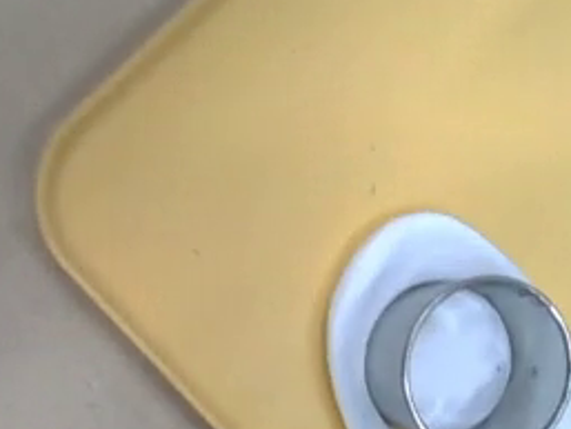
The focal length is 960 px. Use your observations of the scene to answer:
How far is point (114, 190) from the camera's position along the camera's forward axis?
318 millimetres

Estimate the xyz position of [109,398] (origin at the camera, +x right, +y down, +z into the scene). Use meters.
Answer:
(-0.059, 0.062, 0.315)

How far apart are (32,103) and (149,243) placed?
61 mm

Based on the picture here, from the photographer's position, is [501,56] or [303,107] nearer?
[303,107]

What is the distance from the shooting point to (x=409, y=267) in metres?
0.351

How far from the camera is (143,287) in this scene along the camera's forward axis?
31.9cm

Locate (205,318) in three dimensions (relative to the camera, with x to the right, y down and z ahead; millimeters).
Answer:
(-28, 36, 327)

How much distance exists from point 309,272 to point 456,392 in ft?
0.220

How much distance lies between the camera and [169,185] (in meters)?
0.325

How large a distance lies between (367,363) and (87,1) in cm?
15.6

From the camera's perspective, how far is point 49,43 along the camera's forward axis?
31.5cm

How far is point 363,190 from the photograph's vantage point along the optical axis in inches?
13.76

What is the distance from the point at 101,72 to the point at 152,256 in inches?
2.51

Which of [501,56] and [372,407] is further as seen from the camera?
[501,56]

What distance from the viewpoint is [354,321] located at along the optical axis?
13.48 inches

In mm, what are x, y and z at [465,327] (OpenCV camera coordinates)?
(61, 41, 353)

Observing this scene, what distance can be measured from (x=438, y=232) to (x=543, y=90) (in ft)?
0.216

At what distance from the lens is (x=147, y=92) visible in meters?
0.324

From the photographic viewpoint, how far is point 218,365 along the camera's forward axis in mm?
327

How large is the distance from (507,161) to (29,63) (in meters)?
0.174
